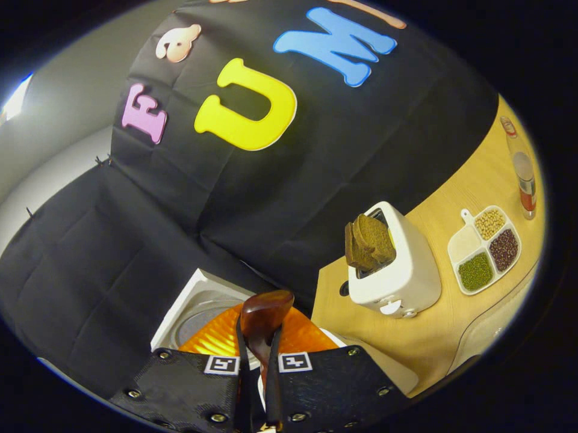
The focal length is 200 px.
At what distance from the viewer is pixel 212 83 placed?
448mm

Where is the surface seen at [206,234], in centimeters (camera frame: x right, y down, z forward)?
(-35.9, 8.8, 78.6)

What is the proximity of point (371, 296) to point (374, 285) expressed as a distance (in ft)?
0.062

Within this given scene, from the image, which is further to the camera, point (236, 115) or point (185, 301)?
point (236, 115)

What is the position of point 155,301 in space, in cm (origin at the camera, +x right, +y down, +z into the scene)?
(-52.6, 39.8, 57.2)

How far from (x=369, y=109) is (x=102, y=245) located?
3.826 ft

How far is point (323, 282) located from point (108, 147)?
49.95 inches

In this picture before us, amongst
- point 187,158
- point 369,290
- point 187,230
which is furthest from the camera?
point 187,230

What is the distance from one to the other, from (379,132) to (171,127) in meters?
0.685

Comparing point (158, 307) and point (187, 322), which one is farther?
point (158, 307)

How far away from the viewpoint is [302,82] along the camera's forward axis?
0.412m

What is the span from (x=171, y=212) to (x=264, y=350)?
2.747 feet

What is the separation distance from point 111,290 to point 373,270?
2.955 ft

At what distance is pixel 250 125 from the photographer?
516 mm

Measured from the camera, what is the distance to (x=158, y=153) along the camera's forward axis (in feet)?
1.977

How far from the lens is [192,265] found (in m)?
0.747

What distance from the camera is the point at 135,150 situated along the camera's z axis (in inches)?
23.82

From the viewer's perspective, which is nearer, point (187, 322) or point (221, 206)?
point (187, 322)

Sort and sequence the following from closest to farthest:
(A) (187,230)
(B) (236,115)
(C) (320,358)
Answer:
1. (C) (320,358)
2. (B) (236,115)
3. (A) (187,230)

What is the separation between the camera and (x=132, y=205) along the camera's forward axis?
681 mm

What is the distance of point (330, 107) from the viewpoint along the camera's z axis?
1.451ft

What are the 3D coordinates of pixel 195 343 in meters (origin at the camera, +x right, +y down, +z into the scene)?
(-0.044, 0.074, 0.070)

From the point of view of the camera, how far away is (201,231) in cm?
78.3
